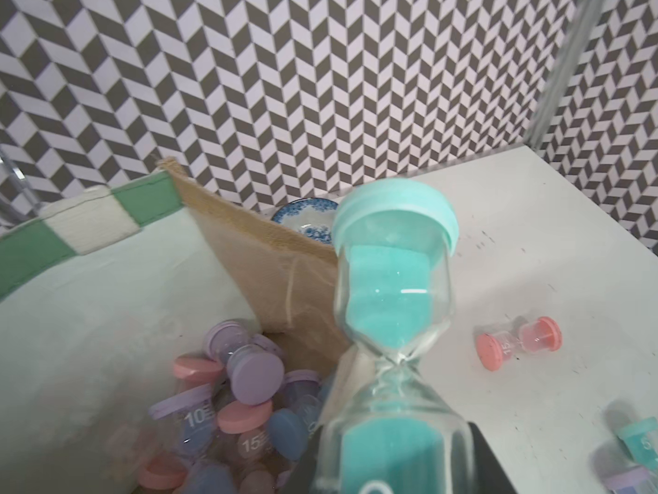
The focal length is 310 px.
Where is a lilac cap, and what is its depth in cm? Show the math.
Position in the image: (636, 475)
Edges: (606, 487), (649, 471)
Apparent size = √((649 − 606)² + (487 − 471)²) = 46 px
Real size ≈ 4.4 cm
Distance from the camera = focal length × real size / apparent size = 310 × 4.4 / 46 = 29.7 cm
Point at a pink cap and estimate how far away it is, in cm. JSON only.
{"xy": [238, 418], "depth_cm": 26.3}
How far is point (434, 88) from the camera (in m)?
0.56
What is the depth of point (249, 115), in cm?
46.1
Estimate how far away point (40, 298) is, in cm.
20.6
